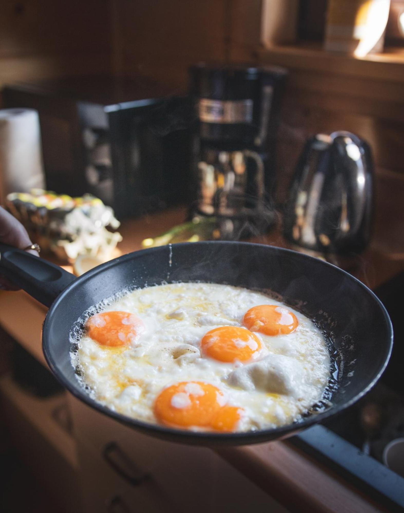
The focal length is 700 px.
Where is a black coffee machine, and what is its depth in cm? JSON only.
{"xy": [236, 145], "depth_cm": 131.1}
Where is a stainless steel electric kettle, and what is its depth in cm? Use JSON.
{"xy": [331, 195], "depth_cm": 119.7}
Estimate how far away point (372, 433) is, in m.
1.029
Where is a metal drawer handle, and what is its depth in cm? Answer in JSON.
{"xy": [123, 464], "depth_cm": 119.3}
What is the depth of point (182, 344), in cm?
86.5
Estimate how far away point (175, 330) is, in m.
0.886
